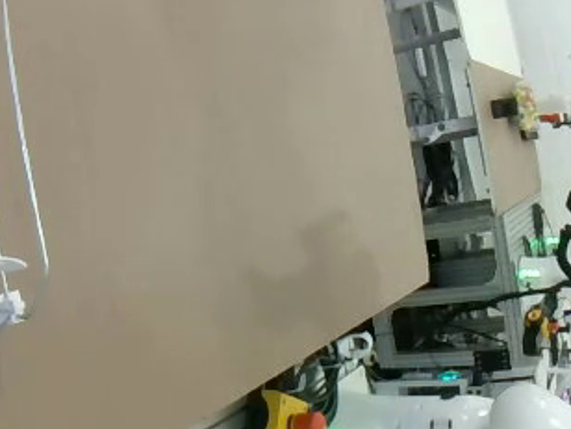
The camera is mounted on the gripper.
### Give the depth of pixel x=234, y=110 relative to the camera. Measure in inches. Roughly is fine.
29 in

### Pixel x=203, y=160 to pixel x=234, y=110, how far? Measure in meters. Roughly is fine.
0.09 m

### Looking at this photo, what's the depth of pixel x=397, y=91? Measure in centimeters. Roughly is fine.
119 cm

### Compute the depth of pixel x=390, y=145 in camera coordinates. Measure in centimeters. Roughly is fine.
112 cm

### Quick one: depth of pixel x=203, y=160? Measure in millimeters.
673 mm

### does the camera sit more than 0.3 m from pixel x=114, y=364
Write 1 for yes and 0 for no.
1

